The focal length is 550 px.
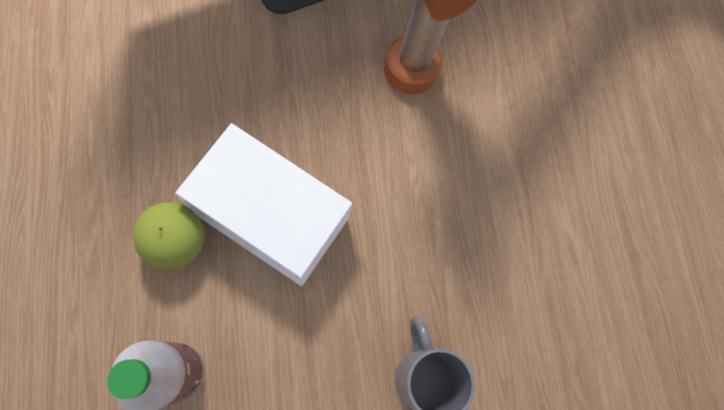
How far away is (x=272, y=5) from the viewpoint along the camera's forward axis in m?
0.705

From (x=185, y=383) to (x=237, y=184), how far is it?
0.655 feet

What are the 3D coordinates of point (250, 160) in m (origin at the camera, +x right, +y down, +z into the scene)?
(-0.118, -0.047, 0.576)

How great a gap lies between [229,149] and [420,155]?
0.781ft

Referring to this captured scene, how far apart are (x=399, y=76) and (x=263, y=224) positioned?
0.256 m

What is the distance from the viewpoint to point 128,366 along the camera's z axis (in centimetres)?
43.1

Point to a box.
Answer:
(265, 203)

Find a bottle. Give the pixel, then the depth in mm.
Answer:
(155, 375), 453 mm

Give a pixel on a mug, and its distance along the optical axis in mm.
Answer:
(433, 375), 610 mm

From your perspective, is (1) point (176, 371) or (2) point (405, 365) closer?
(1) point (176, 371)

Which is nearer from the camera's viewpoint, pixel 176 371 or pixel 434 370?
pixel 176 371

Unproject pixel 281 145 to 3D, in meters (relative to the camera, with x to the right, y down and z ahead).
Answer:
(-0.099, -0.073, 0.668)

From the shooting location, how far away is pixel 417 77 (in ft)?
2.199

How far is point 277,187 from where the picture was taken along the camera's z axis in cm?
57.1

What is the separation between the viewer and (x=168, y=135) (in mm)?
657

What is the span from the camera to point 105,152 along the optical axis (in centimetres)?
64.4

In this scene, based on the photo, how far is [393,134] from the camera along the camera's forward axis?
0.685m

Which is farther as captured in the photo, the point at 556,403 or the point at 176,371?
the point at 556,403

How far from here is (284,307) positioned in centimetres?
61.8

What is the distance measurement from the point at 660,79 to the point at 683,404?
1.372 feet
